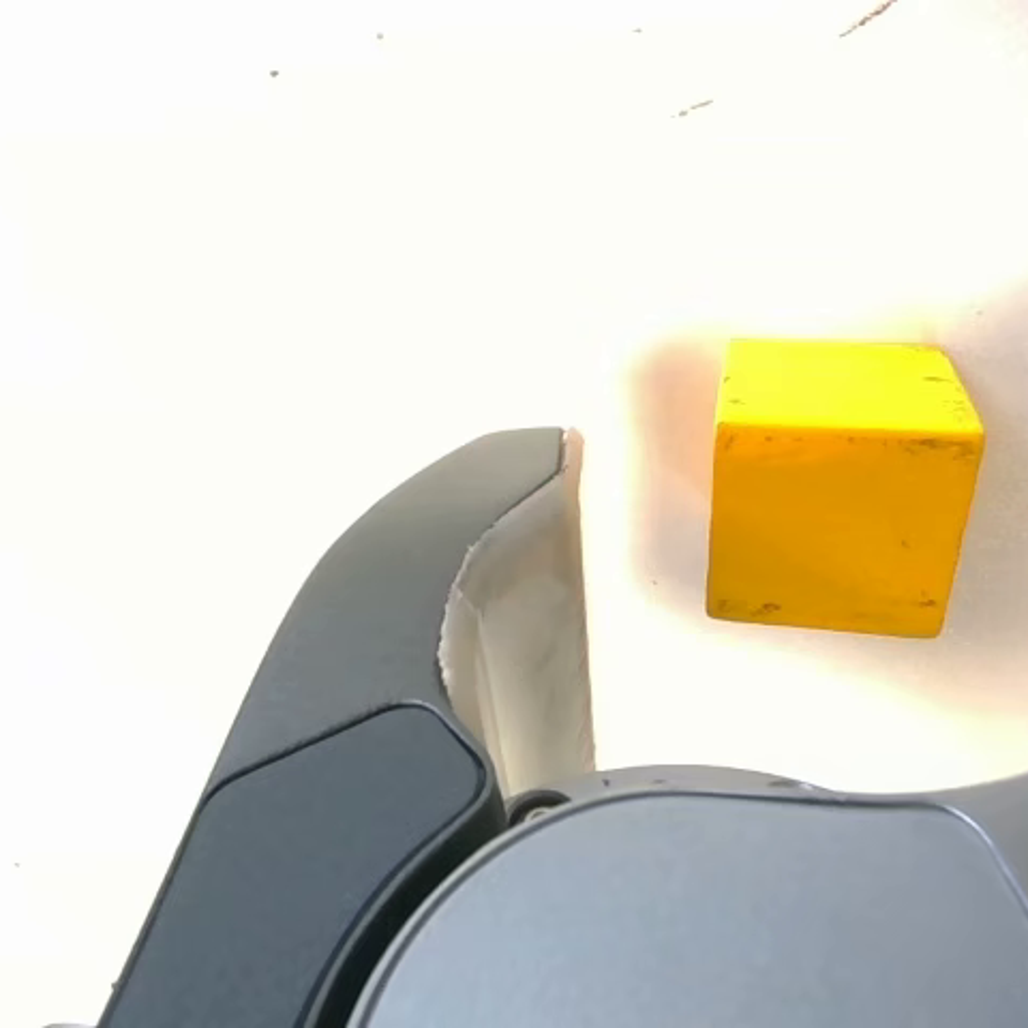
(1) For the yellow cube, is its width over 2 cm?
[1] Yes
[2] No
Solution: [1]
